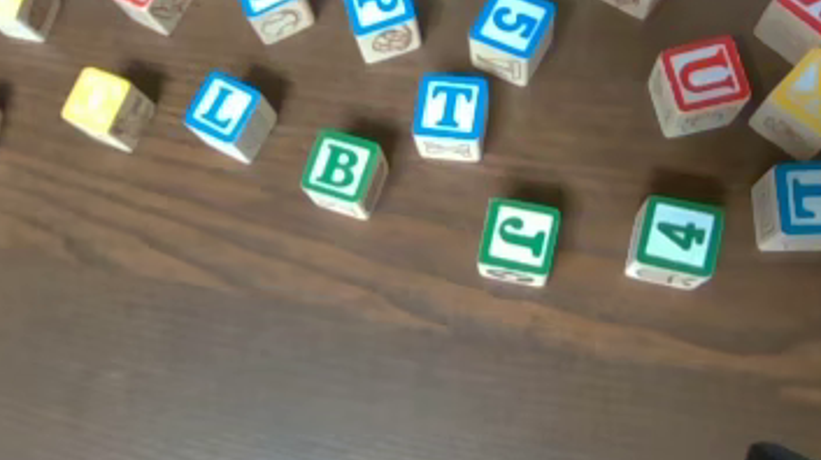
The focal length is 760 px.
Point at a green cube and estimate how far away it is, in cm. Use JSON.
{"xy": [524, 224], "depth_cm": 32.0}
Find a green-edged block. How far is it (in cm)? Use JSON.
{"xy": [343, 173], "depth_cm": 34.3}
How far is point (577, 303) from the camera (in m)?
0.34
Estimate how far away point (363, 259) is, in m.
0.36
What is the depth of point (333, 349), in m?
0.36
